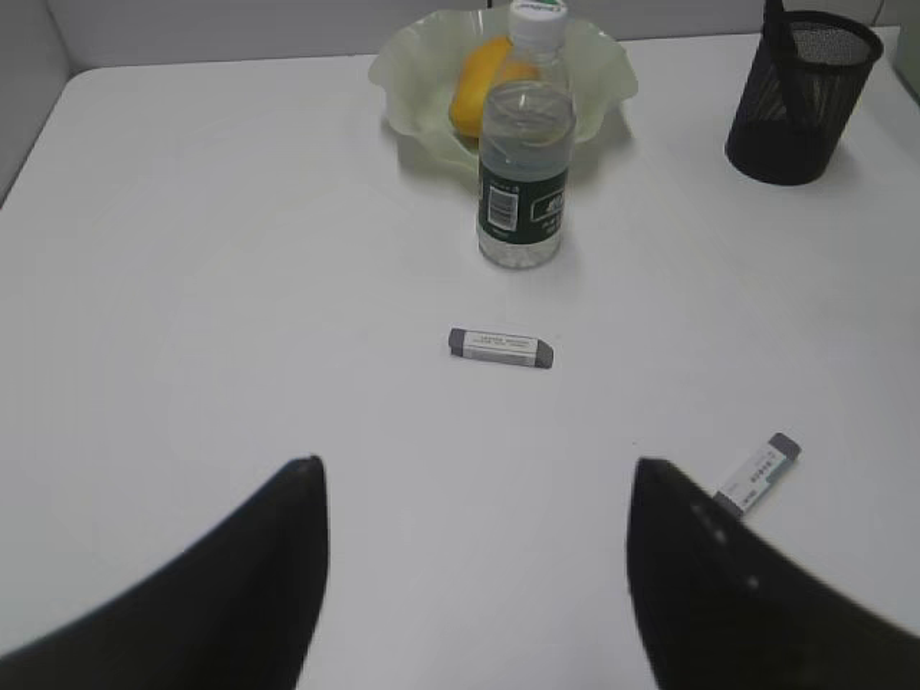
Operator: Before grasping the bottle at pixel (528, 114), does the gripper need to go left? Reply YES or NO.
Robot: NO
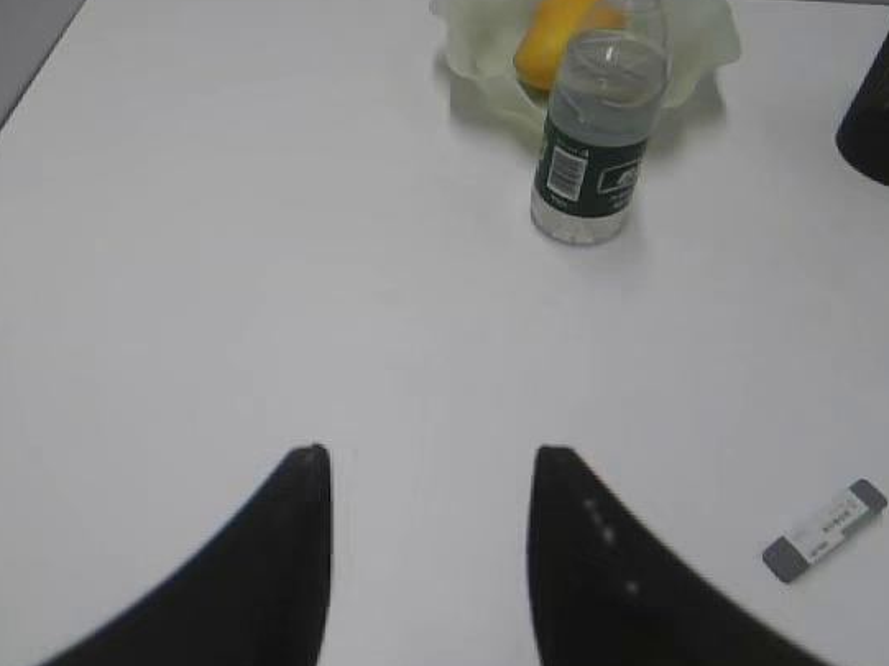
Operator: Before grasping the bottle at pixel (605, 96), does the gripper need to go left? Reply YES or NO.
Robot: NO
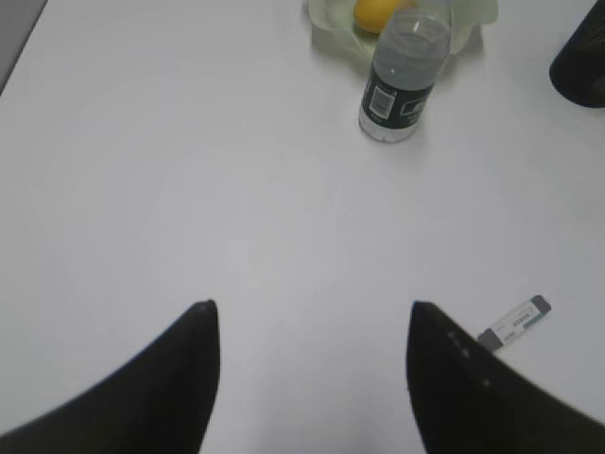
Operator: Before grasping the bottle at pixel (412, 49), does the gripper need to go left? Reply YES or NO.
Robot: NO
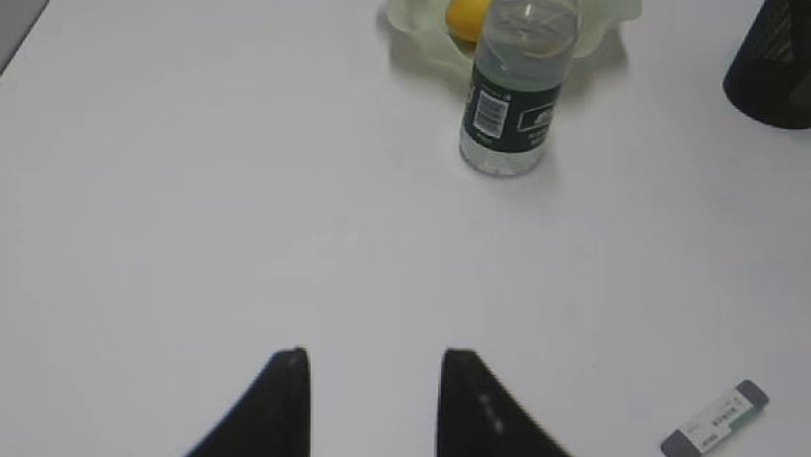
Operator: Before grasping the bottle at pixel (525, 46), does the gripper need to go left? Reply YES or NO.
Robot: NO
